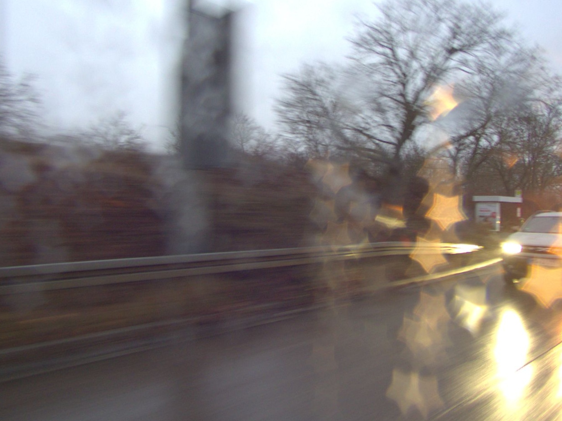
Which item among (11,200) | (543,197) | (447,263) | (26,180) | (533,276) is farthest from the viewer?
(543,197)

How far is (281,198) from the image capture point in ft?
33.4

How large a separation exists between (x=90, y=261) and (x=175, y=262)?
1209mm

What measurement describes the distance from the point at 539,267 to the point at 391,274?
2.87m

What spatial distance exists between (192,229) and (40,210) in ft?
8.59

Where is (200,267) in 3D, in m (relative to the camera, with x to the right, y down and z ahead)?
(-1.19, 0.80, 6.07)

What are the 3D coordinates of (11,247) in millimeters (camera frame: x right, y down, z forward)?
(-4008, 528, 5966)

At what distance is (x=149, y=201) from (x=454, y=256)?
8.35 metres

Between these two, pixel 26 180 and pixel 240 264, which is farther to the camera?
pixel 26 180

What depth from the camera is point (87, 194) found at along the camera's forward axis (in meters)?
8.07

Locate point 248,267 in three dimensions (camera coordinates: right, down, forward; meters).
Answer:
(-0.53, 0.90, 6.74)

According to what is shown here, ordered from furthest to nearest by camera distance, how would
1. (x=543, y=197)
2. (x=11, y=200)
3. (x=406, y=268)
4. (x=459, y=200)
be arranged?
(x=543, y=197)
(x=459, y=200)
(x=406, y=268)
(x=11, y=200)

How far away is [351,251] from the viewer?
866 centimetres

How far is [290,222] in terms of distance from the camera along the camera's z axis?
9.46 m

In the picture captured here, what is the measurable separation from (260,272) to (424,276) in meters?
4.58

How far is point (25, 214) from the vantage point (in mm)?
6842

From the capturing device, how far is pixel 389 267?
9.18m

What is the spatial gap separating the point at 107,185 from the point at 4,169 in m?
1.86

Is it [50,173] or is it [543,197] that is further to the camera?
[543,197]

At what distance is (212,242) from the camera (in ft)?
23.4

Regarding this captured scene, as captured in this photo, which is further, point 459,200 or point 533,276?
point 459,200

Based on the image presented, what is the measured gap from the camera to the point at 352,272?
8171 mm

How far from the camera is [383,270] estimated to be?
8.98 meters
